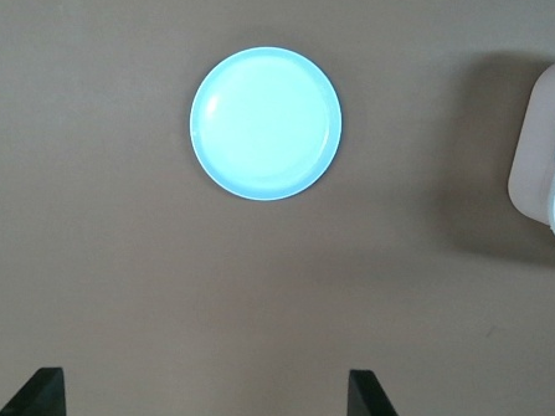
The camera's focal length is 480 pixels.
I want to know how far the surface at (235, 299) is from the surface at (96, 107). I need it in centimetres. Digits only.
31.0
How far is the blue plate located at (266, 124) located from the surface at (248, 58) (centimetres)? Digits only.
8.2
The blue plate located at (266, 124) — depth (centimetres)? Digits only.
60.4
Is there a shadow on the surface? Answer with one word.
Yes
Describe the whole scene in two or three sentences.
A round, light blue plate sits on a plain grayish-brown surface. A pale object with rounded corners is partly in view at the right edge, with a dark shadow beside it. Two dark gripper fingers show at the bottom of the photo.
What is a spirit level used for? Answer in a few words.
Checking whether a surface is level
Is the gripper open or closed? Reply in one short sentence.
The gripper is open, with its two fingers well apart.
